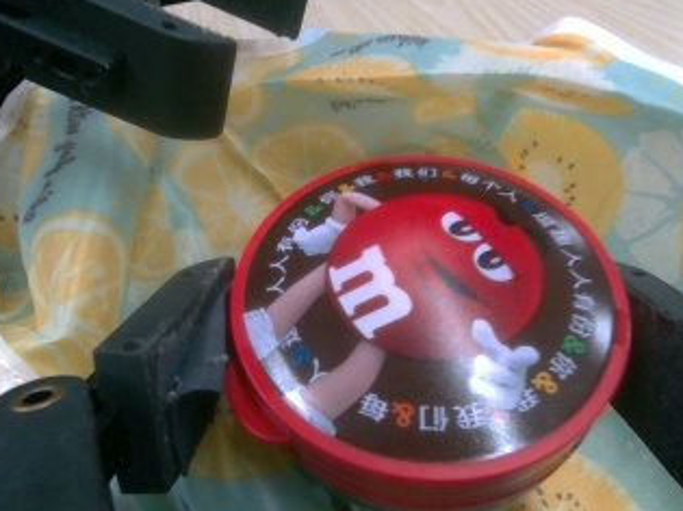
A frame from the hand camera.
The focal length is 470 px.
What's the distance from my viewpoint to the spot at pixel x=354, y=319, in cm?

I'd say 7 cm.

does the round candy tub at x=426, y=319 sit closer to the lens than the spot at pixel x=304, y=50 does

yes

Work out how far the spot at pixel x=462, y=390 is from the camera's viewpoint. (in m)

Depth: 0.06 m.

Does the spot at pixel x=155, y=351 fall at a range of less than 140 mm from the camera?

yes

